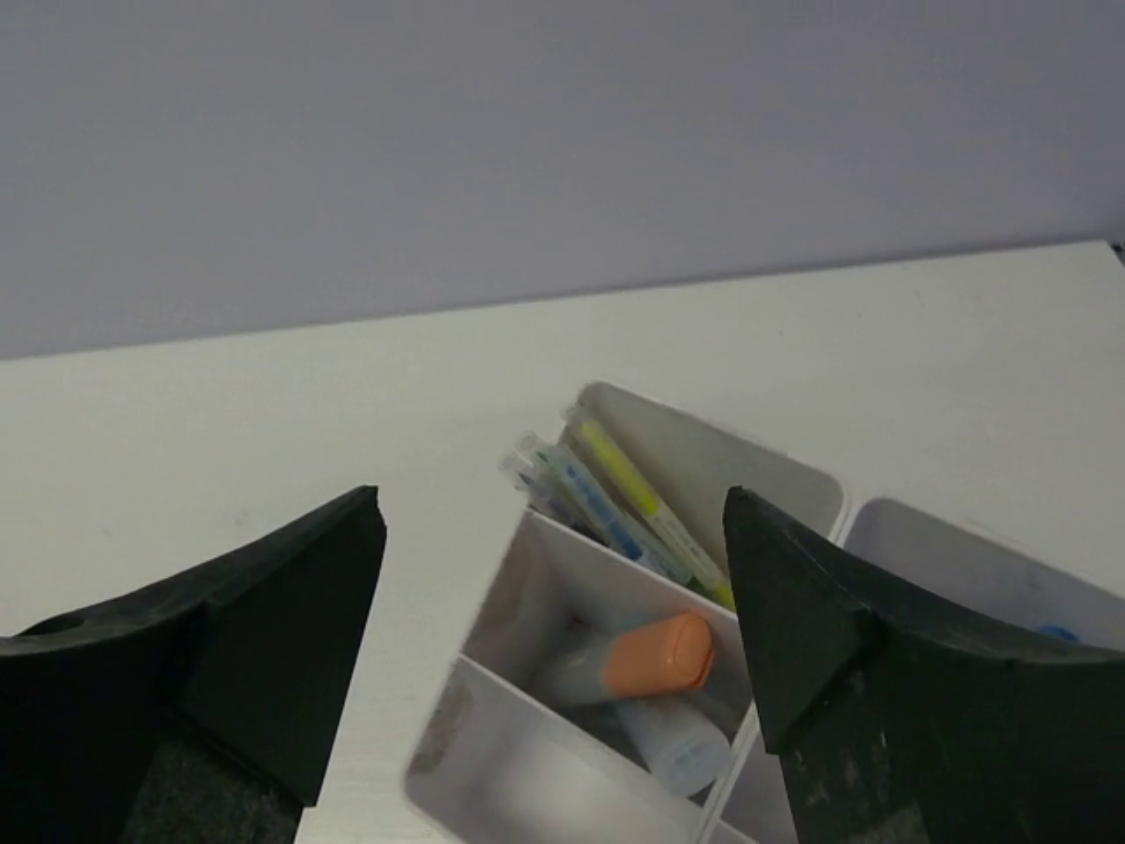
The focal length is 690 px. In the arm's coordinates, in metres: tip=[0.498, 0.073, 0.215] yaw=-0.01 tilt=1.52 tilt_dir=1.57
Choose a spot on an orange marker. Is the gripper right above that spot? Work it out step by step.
Orange marker: at (665, 658)
Going straight down, the gripper lands at: (613, 670)
Gap right in the picture ≈ 0.019 m
Gap up in the picture ≈ -0.004 m
Picture right, in the arm's axes = (cos(yaw), sin(yaw)) = (cos(-0.01), sin(-0.01)) = (1.000, -0.010)
Picture up, in the arm's axes = (-sin(yaw), cos(yaw)) = (0.010, 1.000)
Move = gap right * picture right + gap up * picture up = 0.019 * (1.000, -0.010) + (-0.004) * (0.010, 1.000) = (0.019, -0.004) m
Goal = tip + move = (0.498, 0.073) + (0.019, -0.004) = (0.517, 0.069) m
Distance to move = sqrt(0.019^2 + (-0.004)^2) = 0.019 m
Lined up (within 0.02 m)? 0.019 < 0.02, so yes
